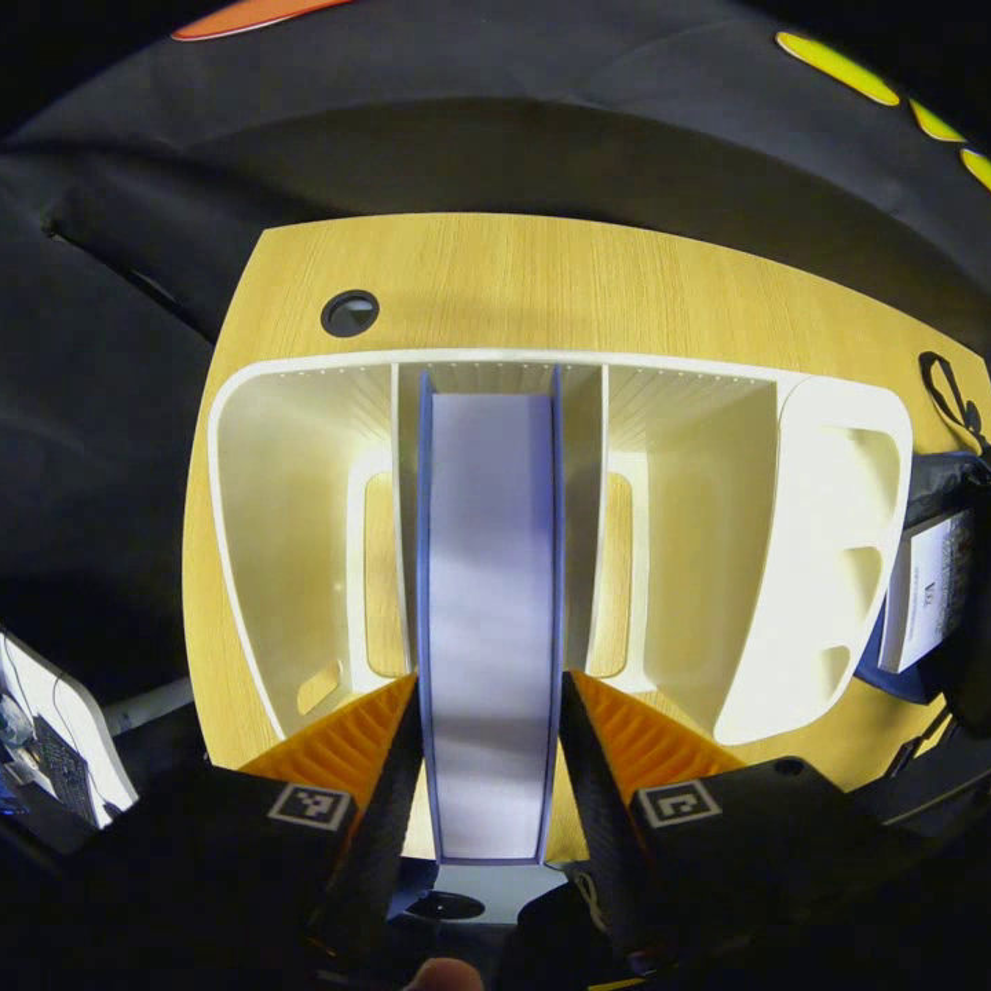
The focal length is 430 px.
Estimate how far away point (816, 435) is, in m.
0.17
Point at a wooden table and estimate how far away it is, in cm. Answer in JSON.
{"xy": [516, 277], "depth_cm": 35.3}
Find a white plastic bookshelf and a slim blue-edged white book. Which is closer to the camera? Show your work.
White plastic bookshelf: at (833, 551), depth ~ 17.8 cm
Slim blue-edged white book: at (492, 620), depth ~ 12.7 cm
Depths: 12.7 < 17.8
Answer: slim blue-edged white book
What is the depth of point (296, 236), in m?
0.35
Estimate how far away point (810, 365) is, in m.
0.36
